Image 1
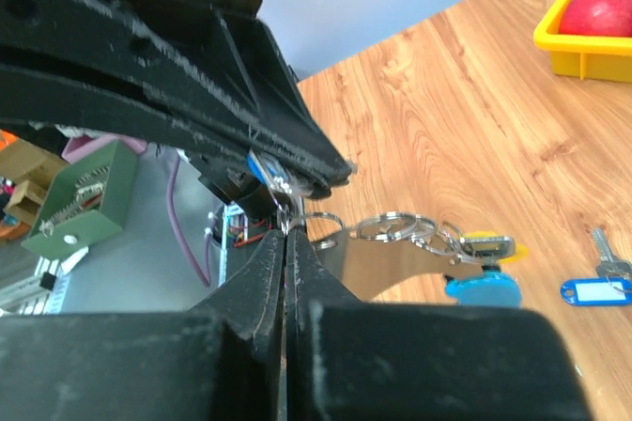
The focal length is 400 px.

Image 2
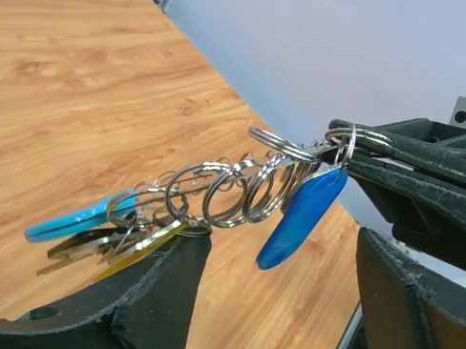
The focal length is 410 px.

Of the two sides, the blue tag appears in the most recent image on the right.
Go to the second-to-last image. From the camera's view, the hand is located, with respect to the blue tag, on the left.
